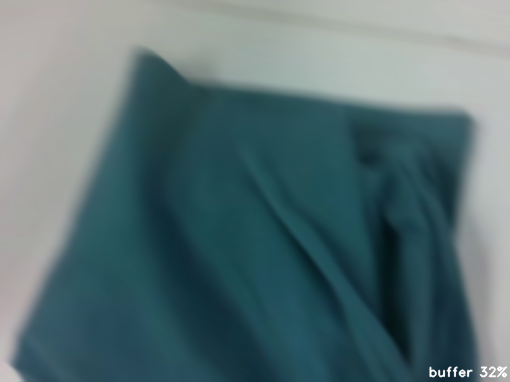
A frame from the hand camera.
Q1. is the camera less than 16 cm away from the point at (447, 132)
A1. no

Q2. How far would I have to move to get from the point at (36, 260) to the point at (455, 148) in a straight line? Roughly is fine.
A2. ~31 cm

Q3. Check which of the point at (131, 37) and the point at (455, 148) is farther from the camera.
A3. the point at (131, 37)

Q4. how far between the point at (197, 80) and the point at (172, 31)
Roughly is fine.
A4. ~7 cm

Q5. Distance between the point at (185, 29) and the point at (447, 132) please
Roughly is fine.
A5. ~24 cm

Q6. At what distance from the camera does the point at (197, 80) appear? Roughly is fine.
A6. ~40 cm

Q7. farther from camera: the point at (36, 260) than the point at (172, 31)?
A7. no

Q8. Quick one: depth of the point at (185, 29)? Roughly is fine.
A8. ~43 cm

